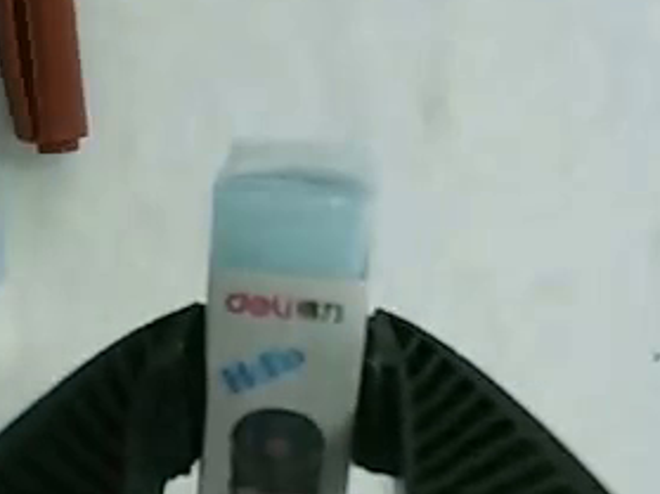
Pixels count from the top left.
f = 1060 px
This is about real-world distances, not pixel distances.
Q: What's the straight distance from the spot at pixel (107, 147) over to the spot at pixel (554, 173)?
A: ~0.104 metres
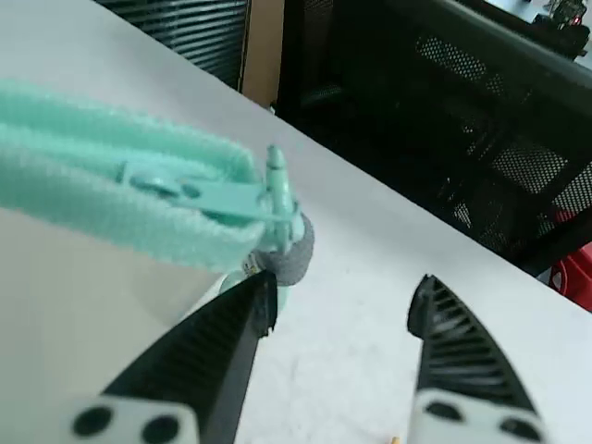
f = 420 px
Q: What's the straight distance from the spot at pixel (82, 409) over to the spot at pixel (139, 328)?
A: ~0.201 metres
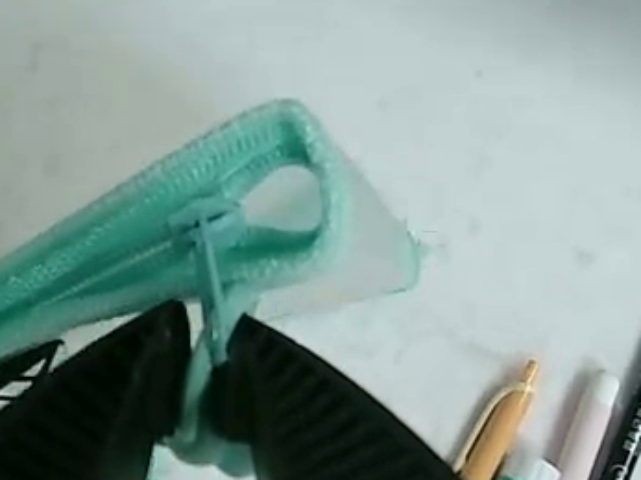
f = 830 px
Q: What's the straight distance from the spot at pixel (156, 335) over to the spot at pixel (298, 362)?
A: ~0.024 metres
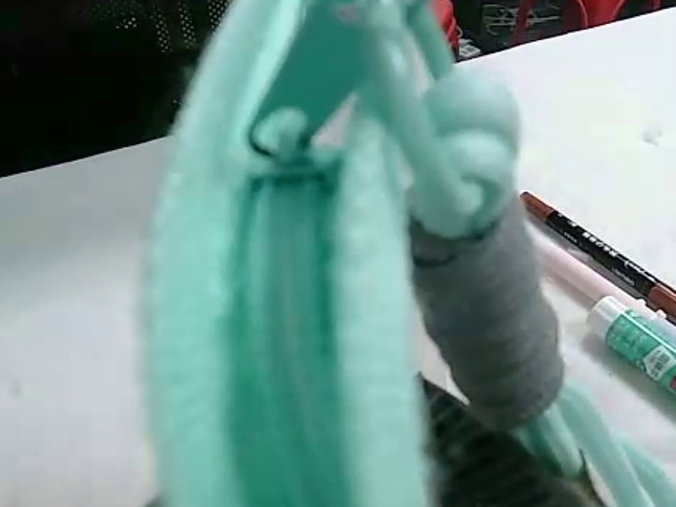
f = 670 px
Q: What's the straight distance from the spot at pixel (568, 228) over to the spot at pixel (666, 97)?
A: ~0.195 metres
